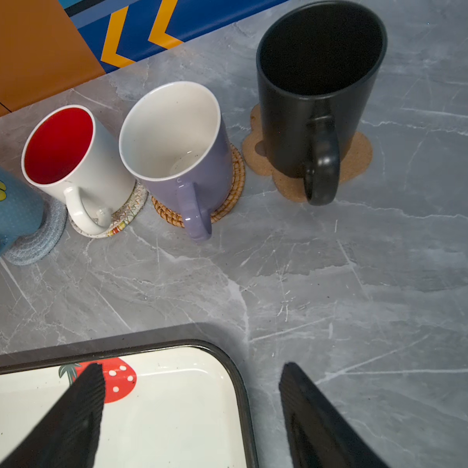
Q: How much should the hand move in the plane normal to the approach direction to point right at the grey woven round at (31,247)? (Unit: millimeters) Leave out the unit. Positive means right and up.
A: -200, -81
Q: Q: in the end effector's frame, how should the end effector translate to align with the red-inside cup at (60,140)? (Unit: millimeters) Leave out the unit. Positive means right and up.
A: -139, 38
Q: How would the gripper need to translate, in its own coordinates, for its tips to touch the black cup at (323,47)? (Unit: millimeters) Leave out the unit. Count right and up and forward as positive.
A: 104, 112, 182
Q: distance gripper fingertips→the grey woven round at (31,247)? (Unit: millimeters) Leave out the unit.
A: 308
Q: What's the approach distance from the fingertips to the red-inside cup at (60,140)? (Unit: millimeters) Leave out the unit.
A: 225
